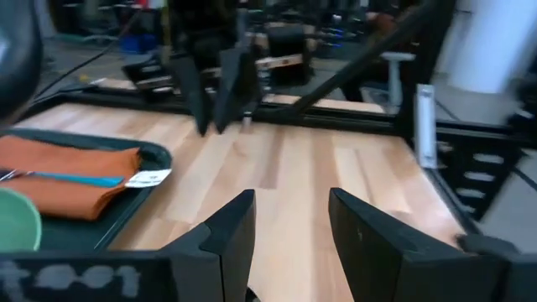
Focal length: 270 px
How far is the bowl @ (19, 213) from my fingertips (centimeters)? Format: JSON

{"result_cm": 29.0}

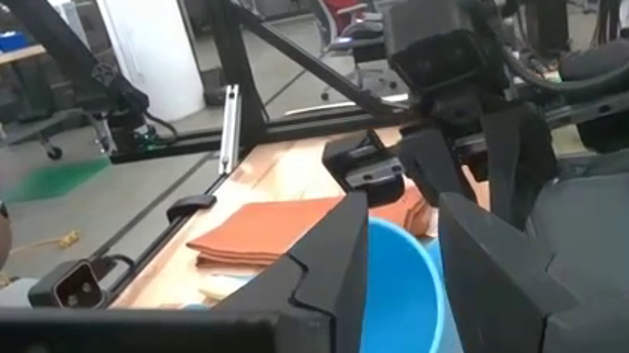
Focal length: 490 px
How far is the orange napkin @ (262, 229) from my fingertips (centimeters)? Format: JSON

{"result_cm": 42.3}

